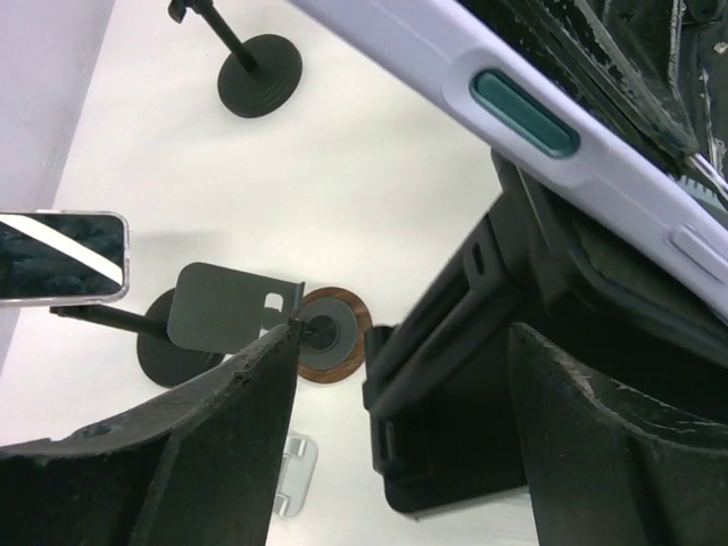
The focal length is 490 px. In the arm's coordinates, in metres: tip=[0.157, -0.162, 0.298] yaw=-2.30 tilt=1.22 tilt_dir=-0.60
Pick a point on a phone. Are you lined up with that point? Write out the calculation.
Phone: at (3, 258)
Where the gripper would land if it went straight down: (402, 336)
Error right in the picture: about -0.330 m
Error up in the picture: about 0.092 m
Picture right, in the arm's axes = (cos(yaw), sin(yaw)) = (cos(-2.30), sin(-2.30)) = (-0.666, -0.746)
Picture up, in the arm's axes = (-sin(yaw), cos(yaw)) = (0.746, -0.666)
Move = error right * picture right + error up * picture up = -0.330 * (-0.666, -0.746) + 0.092 * (0.746, -0.666) = (0.288, 0.185) m
Goal = tip + move = (0.157, -0.162) + (0.288, 0.185) = (0.445, 0.023) m
Length of the move = sqrt(0.288^2 + 0.185^2) = 0.342 m
Lined up (within 0.02 m)? 0.342 >= 0.02, so no
